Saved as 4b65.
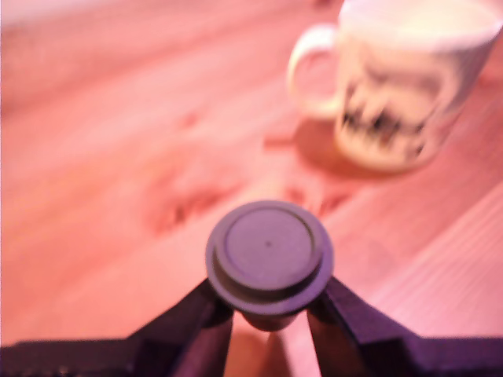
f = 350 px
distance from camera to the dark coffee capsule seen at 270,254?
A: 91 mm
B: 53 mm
A: 91 mm
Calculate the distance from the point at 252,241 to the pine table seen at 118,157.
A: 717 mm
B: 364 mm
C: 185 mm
C: 185 mm
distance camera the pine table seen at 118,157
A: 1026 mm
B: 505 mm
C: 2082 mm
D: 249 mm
D: 249 mm
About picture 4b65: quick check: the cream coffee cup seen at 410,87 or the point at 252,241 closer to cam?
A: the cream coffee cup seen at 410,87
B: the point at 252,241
B: the point at 252,241
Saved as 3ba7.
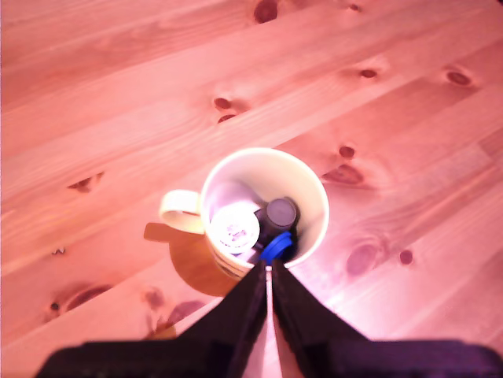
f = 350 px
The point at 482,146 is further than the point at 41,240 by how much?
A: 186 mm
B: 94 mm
B: 94 mm
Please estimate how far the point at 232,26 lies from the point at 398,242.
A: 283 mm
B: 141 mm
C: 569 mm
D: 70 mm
A: 283 mm
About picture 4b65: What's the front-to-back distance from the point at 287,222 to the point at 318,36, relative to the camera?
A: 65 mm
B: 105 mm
B: 105 mm
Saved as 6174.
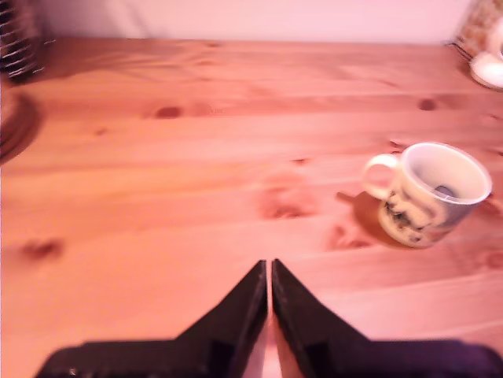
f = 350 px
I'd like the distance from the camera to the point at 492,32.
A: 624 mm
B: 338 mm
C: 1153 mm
A: 624 mm
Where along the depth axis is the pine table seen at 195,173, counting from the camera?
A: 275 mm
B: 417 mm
B: 417 mm
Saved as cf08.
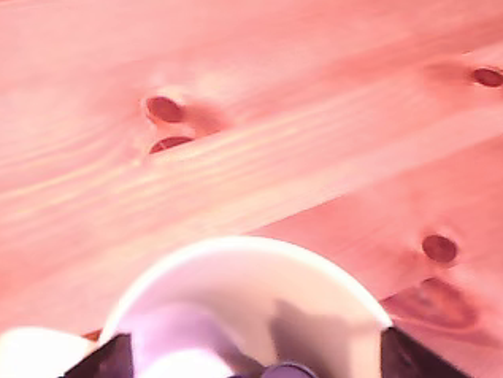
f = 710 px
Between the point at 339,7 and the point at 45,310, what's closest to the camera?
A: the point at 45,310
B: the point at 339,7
A: the point at 45,310
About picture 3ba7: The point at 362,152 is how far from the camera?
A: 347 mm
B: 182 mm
A: 347 mm
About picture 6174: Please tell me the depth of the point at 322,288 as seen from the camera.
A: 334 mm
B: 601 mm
A: 334 mm
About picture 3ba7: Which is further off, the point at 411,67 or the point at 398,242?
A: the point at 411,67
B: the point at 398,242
A: the point at 411,67
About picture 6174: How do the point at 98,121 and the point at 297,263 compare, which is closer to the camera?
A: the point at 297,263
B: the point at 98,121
A: the point at 297,263
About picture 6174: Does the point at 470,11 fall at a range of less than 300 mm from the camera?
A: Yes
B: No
B: No
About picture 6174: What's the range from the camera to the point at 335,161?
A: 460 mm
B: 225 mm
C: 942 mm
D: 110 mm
A: 460 mm
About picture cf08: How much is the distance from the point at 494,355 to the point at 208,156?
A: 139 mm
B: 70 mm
A: 139 mm
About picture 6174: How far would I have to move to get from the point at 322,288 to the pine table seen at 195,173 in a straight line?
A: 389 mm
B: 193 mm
B: 193 mm
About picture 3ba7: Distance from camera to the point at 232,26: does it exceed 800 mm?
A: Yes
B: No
B: No
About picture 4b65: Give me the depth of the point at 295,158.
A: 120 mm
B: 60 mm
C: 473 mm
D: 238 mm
D: 238 mm
